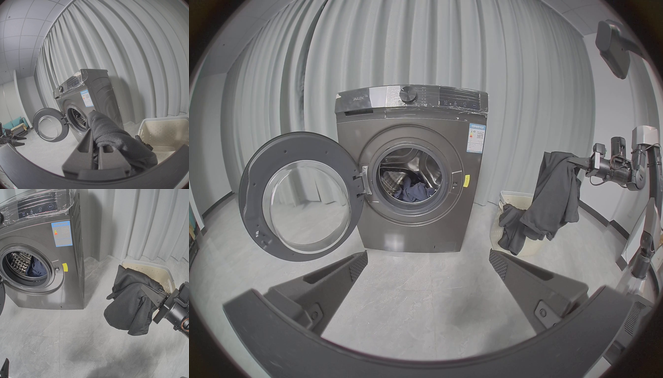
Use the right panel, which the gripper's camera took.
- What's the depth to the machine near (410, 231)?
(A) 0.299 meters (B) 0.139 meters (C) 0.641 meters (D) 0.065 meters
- (C) 0.641 meters
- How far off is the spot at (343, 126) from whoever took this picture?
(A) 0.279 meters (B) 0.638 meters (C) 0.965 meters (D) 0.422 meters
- (D) 0.422 meters
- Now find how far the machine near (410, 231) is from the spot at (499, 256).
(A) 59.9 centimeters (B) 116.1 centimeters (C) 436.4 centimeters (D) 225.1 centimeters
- (A) 59.9 centimeters
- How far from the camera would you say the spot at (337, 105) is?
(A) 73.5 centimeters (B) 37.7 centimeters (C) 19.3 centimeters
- (B) 37.7 centimeters
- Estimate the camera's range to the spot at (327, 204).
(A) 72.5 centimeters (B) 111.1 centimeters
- (B) 111.1 centimeters
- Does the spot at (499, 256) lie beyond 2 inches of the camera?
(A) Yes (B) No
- (A) Yes
